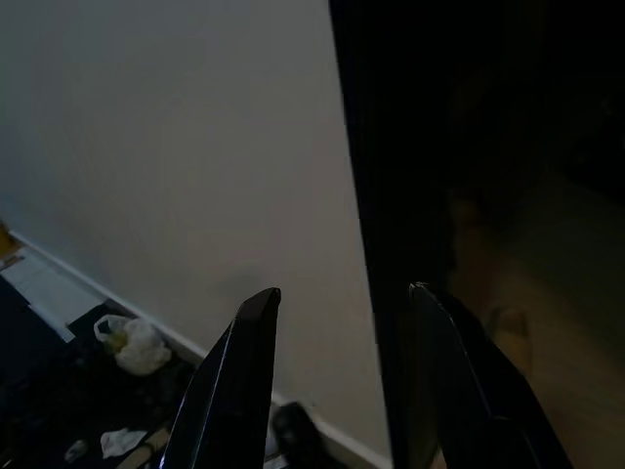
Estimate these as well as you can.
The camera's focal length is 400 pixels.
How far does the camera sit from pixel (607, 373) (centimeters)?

About 86.0 cm

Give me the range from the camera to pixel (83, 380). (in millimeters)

About 982 mm

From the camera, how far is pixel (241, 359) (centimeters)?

About 8.0 cm

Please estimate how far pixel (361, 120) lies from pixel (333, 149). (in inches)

About 1.6 in

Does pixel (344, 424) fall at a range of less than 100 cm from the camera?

Yes

